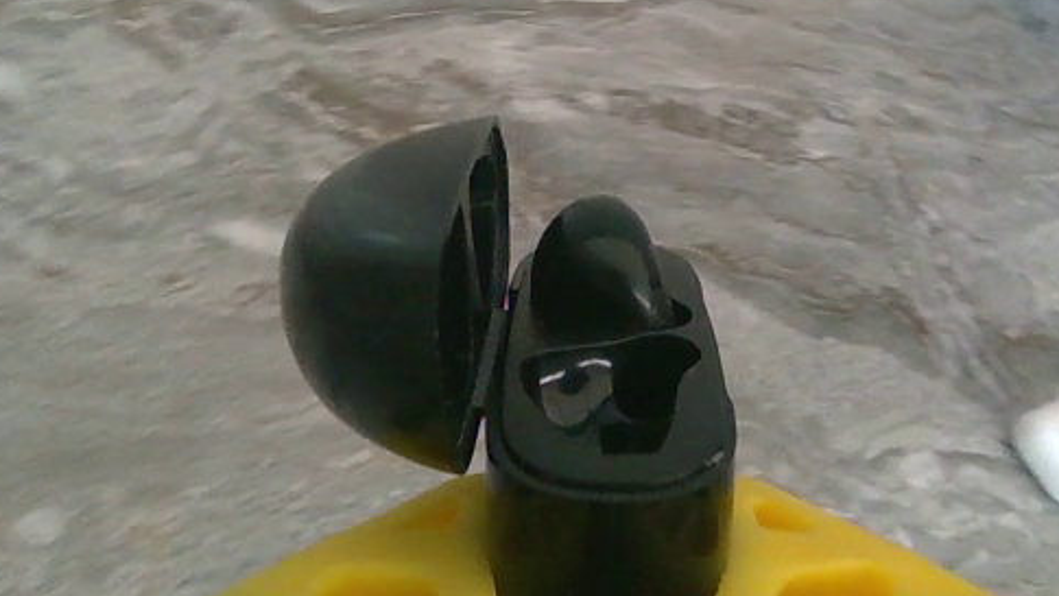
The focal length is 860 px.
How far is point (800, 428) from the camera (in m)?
0.340
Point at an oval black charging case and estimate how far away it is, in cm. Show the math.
Location: (586, 354)
Edge pixels: (365, 154), (713, 594)
Apparent size = √((713 - 365)² + (594 - 154)²) = 561 px
Actual size ≈ 4.6 cm
Distance = focal length · actual size / apparent size = 860 · 4.6 / 561 = 7.1 cm
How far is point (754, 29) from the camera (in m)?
0.546
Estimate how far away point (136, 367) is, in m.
0.256
